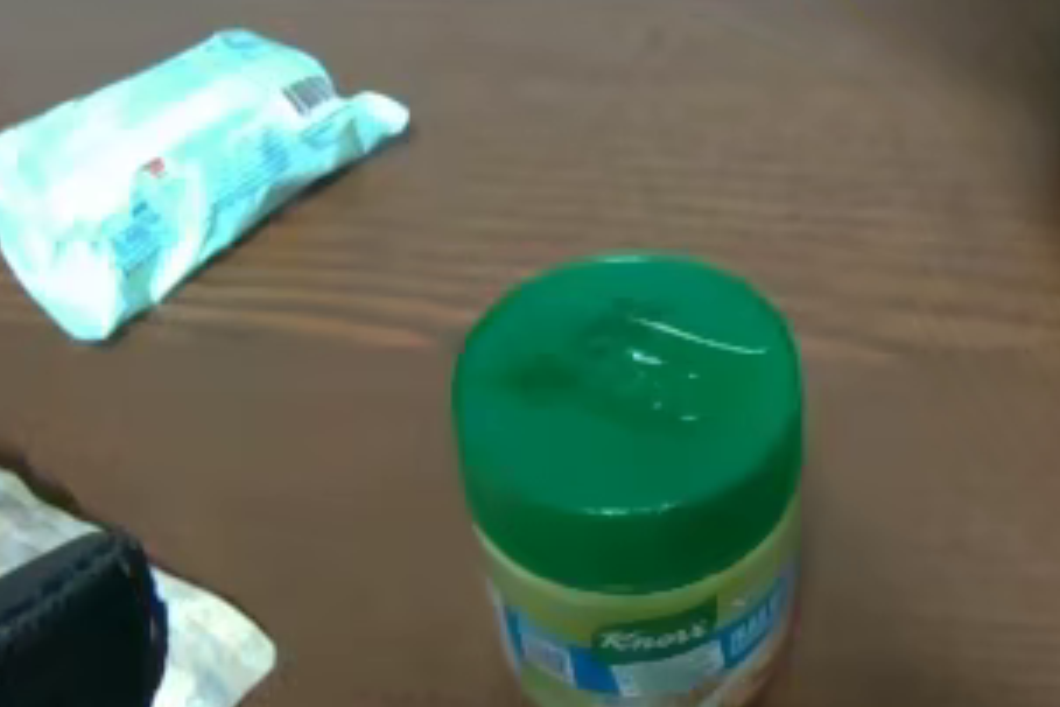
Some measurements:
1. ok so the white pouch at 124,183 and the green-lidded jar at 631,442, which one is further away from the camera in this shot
The white pouch.
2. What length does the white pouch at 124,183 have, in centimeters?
About 10.9 centimeters.
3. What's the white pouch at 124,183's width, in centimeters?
About 6.0 centimeters.
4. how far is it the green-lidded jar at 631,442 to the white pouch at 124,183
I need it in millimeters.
About 219 millimeters.
